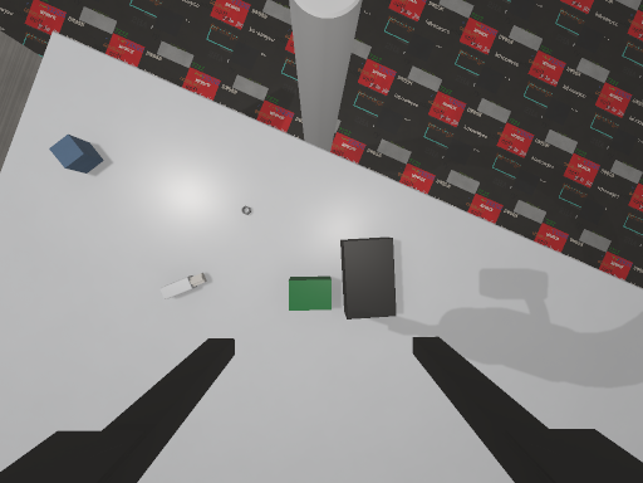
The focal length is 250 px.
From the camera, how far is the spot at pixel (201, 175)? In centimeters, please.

The spot at pixel (201, 175) sits about 30 centimeters away.

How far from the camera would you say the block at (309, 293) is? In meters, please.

Close to 0.29 meters.

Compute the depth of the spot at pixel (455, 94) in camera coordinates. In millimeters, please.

It's about 1058 millimeters away.

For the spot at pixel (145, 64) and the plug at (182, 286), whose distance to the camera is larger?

I'd go with the spot at pixel (145, 64).

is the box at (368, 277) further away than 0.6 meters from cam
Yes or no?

no

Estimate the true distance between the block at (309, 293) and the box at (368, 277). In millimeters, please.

Straight line: 71 millimeters.

